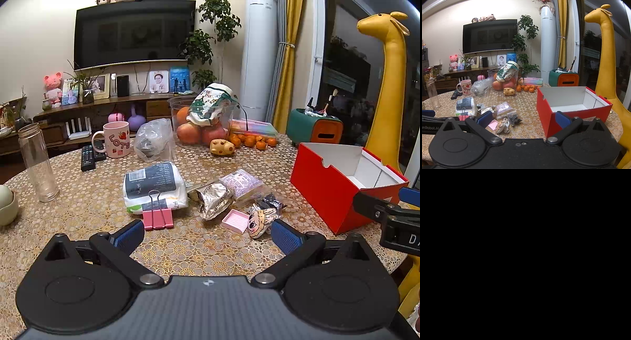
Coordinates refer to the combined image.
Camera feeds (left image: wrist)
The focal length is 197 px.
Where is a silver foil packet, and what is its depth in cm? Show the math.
Location: (215, 199)
Edges: (200, 206), (233, 191)
Apparent size = √((233 - 200)² + (206 - 191)²) = 36 px
True size ≈ 6.8 cm
Distance = focal length × true size / apparent size = 197 × 6.8 / 36 = 37.2 cm
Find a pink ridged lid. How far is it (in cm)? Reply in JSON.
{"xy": [234, 221], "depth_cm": 34.5}
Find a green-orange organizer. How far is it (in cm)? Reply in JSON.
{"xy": [313, 128], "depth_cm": 57.2}
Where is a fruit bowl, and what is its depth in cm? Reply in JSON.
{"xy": [203, 117], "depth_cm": 58.6}
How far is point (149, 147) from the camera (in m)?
0.52
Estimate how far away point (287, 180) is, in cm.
48.6
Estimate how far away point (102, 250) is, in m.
0.07
